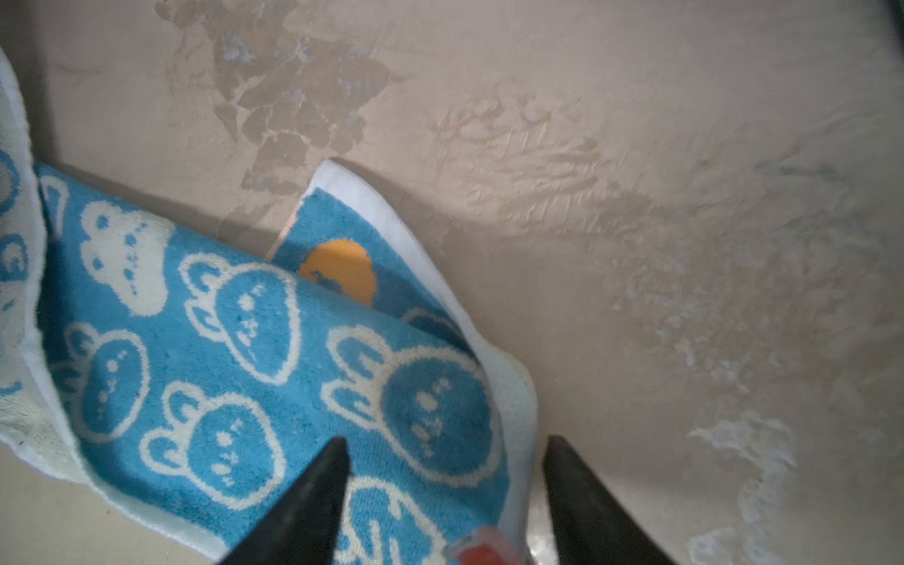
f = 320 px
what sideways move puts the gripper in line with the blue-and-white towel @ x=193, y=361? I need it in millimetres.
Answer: 115 millimeters to the left.
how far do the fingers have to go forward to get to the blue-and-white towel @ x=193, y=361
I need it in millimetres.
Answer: 54 millimeters.
